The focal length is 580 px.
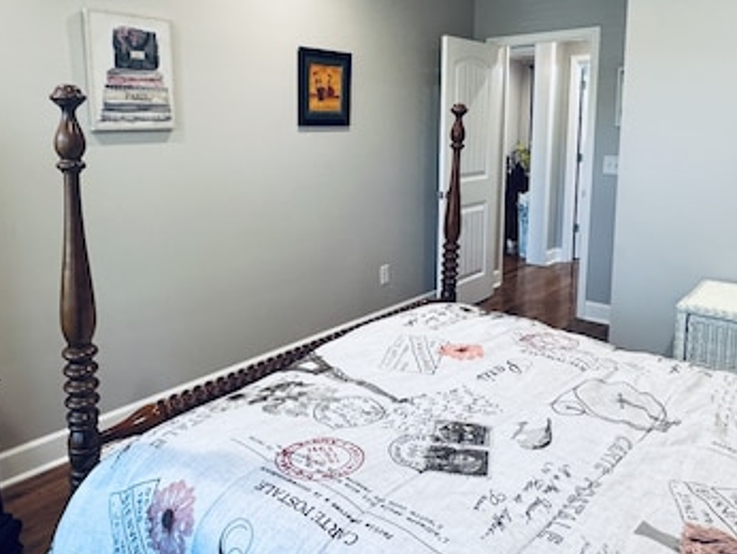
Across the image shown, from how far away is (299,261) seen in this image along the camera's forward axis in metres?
3.46

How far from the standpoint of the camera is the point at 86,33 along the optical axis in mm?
2250

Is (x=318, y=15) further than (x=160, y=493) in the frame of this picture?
Yes

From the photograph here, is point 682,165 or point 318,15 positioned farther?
point 318,15

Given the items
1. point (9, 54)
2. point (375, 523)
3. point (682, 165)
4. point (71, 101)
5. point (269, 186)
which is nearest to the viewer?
point (375, 523)

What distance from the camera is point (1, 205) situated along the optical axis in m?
2.16

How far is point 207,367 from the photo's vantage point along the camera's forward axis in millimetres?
3102

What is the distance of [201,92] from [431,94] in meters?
1.95

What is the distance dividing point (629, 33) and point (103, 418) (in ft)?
9.86

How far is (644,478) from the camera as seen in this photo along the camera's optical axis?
3.95 feet

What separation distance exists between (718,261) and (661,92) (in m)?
0.80

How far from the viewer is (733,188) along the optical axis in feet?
8.41

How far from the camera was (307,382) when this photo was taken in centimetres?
160

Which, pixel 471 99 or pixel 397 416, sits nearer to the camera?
pixel 397 416

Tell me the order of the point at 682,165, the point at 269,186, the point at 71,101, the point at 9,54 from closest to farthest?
1. the point at 71,101
2. the point at 9,54
3. the point at 682,165
4. the point at 269,186

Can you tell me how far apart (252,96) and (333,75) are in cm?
62

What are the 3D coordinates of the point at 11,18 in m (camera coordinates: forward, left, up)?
(2.05, 1.37, 0.99)

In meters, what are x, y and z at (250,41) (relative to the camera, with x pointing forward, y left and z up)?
(2.89, 0.63, 1.25)

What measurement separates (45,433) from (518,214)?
5.02 metres

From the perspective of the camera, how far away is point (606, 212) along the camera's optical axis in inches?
165

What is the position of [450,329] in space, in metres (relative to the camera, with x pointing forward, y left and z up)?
(1.97, -0.27, -0.16)

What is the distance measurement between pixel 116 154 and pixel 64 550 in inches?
67.0

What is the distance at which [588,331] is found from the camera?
165 inches
